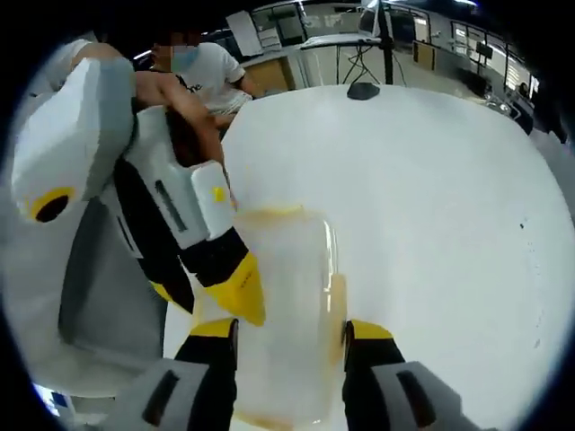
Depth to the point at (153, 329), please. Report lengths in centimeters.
21.6
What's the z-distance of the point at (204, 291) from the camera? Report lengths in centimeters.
22.5
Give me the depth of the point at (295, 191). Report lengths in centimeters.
26.4
